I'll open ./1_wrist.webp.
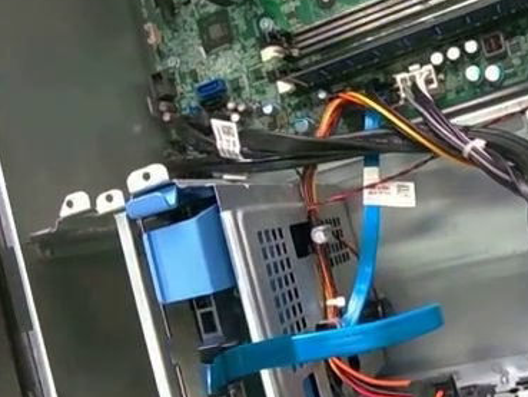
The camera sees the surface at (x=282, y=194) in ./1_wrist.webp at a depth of 25.7 centimetres.
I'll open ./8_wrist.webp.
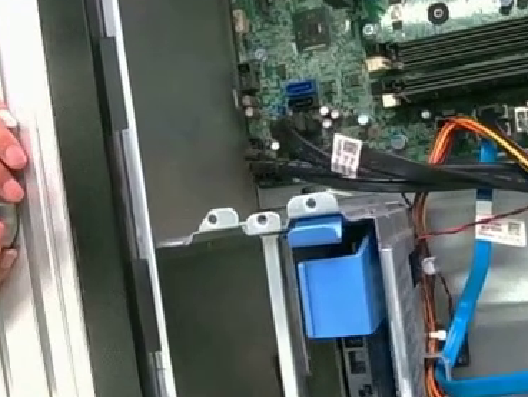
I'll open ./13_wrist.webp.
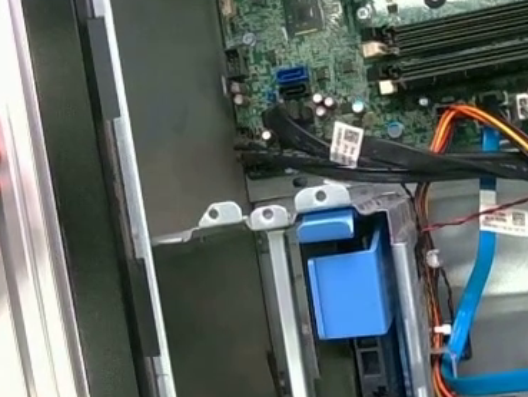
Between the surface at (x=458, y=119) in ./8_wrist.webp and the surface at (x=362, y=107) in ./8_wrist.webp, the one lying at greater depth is the surface at (x=362, y=107) in ./8_wrist.webp.
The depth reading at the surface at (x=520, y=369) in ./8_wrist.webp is 30.8 centimetres.
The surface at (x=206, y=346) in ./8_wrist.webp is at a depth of 26.1 centimetres.
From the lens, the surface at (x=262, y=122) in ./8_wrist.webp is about 34.1 centimetres away.
